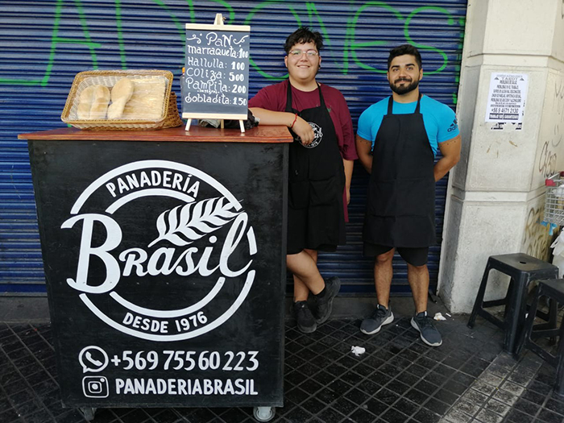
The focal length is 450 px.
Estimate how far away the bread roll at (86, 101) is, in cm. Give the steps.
Edge pixels: (88, 86), (82, 119)
Real size ≈ 19.5 cm
Apparent size = √((88 - 82)² + (119 - 86)²) = 34 px
Depth = focal length × real size / apparent size = 450 × 19.5 / 34 = 258.1 cm
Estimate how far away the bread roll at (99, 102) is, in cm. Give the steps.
Edge pixels: (102, 85), (96, 119)
Real size ≈ 20.1 cm
Apparent size = √((102 - 96)² + (119 - 85)²) = 35 px
Depth = focal length × real size / apparent size = 450 × 20.1 / 35 = 258.4 cm
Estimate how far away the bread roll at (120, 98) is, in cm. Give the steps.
Edge pixels: (128, 78), (108, 119)
Real size ≈ 26.2 cm
Apparent size = √((128 - 108)² + (119 - 78)²) = 46 px
Depth = focal length × real size / apparent size = 450 × 26.2 / 46 = 256.3 cm
